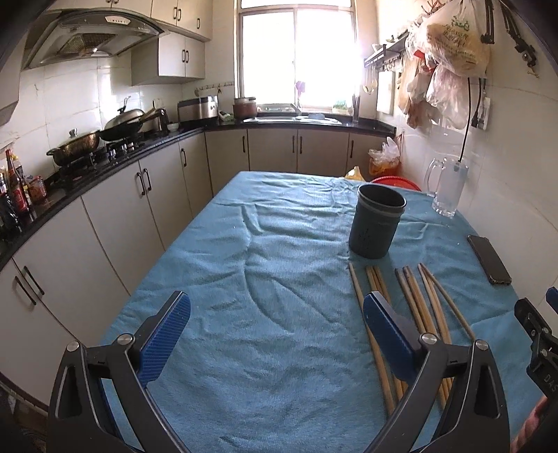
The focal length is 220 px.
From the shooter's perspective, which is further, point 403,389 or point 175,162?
point 175,162

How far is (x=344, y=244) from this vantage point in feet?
1.194

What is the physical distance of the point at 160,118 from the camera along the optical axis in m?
1.429

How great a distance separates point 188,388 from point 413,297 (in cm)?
31.4

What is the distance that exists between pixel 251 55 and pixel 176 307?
7.671ft

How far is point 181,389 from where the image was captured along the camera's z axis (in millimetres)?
159

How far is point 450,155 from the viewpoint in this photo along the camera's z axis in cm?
63.4

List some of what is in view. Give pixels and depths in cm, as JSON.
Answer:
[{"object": "blue-covered table", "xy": [279, 244], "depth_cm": 36.5}, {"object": "cup", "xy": [375, 221], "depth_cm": 29.4}, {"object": "chopsticks", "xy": [421, 299], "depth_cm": 24.8}]

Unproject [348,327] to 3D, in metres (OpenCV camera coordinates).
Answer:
(0.086, 0.115, 0.231)

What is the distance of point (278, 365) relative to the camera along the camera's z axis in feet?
0.635

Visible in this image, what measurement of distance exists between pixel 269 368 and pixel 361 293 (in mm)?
160

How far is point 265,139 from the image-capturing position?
1.464 m

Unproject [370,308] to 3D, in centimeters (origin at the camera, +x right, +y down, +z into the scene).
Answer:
(5.1, 4.1, 10.4)

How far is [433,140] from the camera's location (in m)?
0.755

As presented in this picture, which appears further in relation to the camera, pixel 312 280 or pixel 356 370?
pixel 312 280

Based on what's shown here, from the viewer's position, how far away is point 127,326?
0.210m

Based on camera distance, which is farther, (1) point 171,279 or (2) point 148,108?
(2) point 148,108

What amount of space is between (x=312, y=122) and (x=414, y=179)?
0.796m
